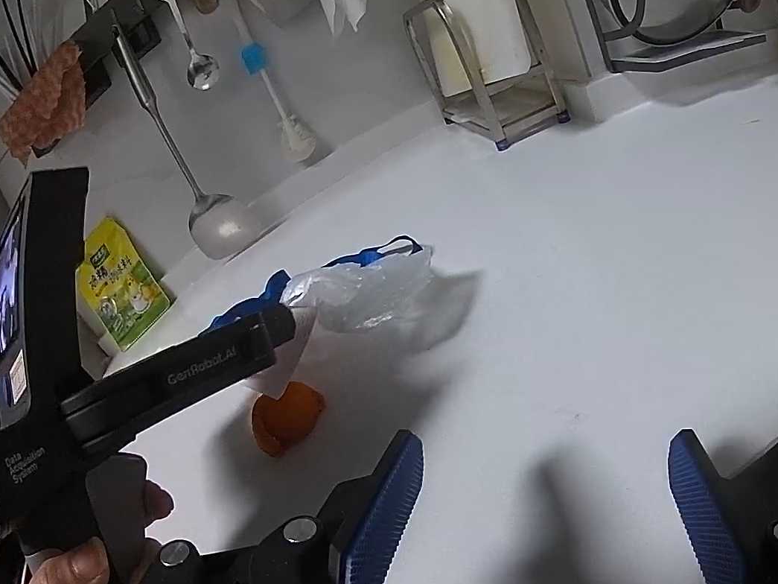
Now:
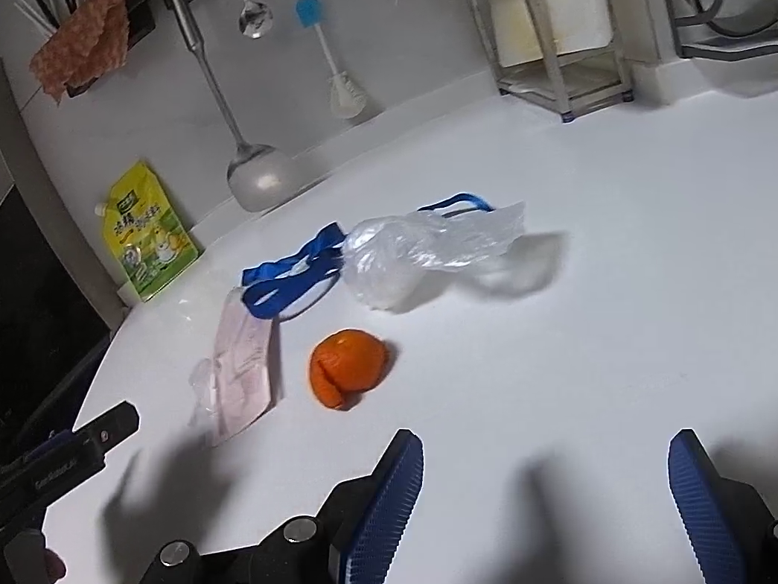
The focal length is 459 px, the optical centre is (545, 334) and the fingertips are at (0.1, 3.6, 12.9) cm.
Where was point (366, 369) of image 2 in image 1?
[302, 420]
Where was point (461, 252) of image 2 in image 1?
[376, 305]
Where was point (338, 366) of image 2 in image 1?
[277, 418]
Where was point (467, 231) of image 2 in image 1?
[379, 284]
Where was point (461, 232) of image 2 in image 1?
[375, 285]
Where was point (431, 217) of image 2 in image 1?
[351, 271]
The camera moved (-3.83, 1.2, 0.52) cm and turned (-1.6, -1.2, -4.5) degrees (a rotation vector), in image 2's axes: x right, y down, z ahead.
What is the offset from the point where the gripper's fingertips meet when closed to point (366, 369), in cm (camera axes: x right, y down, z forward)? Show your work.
Same point in image 1: (302, 420)
Lens distortion: too large to triangulate
Estimated depth ~ 20.8 cm
Right of the camera ~ -8.6 cm
Down from the camera ~ 1.7 cm
From the fingertips = (right, down, depth) - fingertips = (-8.6, 1.7, 20.8) - (0.1, 3.6, 12.9) = (-8.7, -1.9, 7.9) cm
If I closed now, would that point be between the fingertips? no
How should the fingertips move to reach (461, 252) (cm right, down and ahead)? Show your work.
Same point in image 1: (376, 305)
Lens distortion: too large to triangulate
Estimated depth ~ 20.8 cm
Right of the camera = (x - centre x) * depth / focal length = (461 - 545) * 20.8 / 459 = -3.8 cm
Down from the camera = (y - centre y) * depth / focal length = (252 - 334) * 20.8 / 459 = -3.7 cm
From the fingertips = (right, down, depth) - fingertips = (-3.8, -3.7, 20.8) - (0.1, 3.6, 12.9) = (-3.9, -7.3, 7.9) cm
If I closed now, would that point be between the fingertips? no
